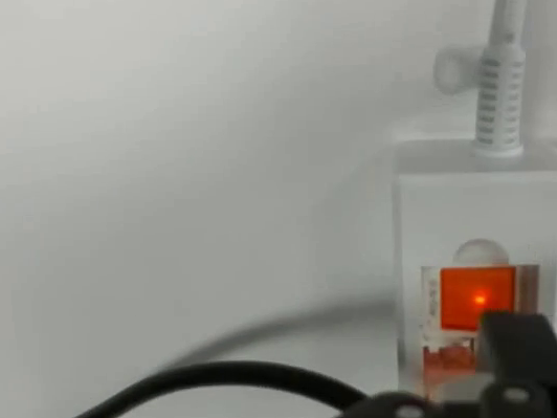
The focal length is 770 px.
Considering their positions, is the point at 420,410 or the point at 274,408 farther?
the point at 274,408

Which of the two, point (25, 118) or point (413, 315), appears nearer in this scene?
point (413, 315)

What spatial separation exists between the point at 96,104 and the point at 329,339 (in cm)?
11.0

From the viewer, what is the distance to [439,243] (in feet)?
0.694

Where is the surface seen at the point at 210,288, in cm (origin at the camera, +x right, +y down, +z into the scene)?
(-2.3, 2.8, 27.3)

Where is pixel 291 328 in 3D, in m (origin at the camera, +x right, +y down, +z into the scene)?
(0.005, 0.043, 0.272)

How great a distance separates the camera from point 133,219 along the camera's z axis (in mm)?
269

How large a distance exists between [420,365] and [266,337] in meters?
0.068

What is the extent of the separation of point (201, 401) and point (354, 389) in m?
0.058

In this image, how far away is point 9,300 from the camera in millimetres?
287

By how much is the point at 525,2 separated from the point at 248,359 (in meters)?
0.152

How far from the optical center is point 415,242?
0.697ft

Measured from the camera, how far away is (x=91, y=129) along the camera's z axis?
0.261m

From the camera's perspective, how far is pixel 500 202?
204 millimetres

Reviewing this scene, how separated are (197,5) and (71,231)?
88 mm

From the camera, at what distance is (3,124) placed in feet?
0.872

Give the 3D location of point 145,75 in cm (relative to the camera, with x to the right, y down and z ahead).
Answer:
(-4.1, -4.1, 25.3)

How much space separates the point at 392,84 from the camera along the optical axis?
0.787ft

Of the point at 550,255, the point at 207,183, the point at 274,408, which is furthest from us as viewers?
the point at 274,408

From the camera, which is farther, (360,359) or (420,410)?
(360,359)

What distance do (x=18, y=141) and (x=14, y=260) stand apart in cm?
4.3

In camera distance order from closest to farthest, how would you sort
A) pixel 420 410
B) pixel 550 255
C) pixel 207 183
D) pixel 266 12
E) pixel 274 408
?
pixel 420 410, pixel 550 255, pixel 266 12, pixel 207 183, pixel 274 408

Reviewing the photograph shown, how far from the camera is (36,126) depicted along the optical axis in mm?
264
